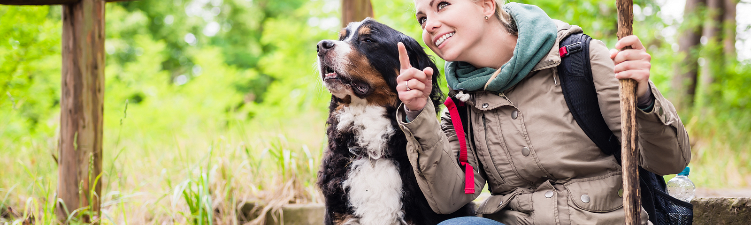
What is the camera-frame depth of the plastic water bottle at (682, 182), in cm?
257.2
